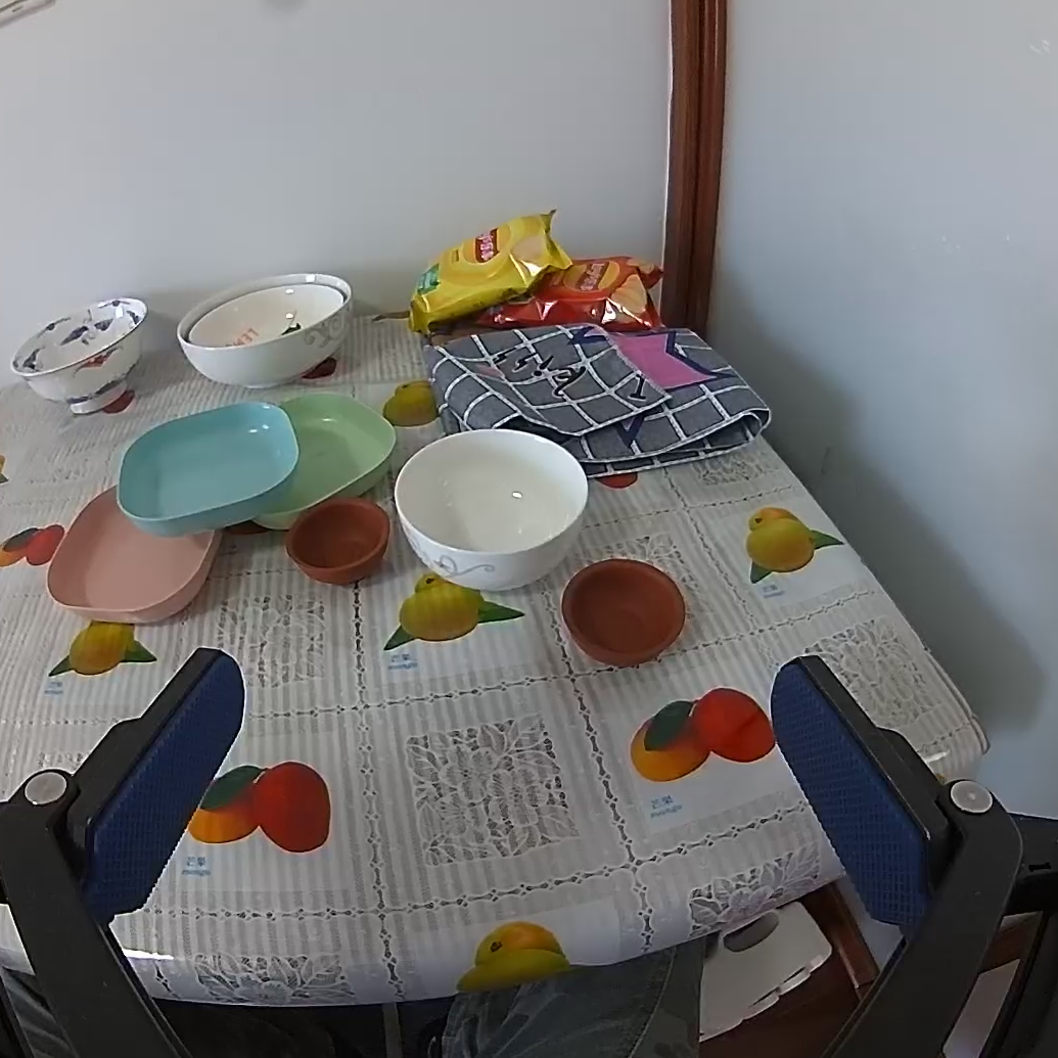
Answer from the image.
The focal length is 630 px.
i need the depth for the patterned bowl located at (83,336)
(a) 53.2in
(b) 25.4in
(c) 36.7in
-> (b) 25.4in
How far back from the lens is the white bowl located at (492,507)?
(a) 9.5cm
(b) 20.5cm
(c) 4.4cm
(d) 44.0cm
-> (d) 44.0cm
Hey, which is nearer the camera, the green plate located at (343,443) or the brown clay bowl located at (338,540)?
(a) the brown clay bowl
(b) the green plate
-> (a) the brown clay bowl
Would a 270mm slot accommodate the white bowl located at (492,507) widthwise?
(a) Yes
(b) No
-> (a) Yes
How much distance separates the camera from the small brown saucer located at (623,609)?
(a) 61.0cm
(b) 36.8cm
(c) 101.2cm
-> (b) 36.8cm
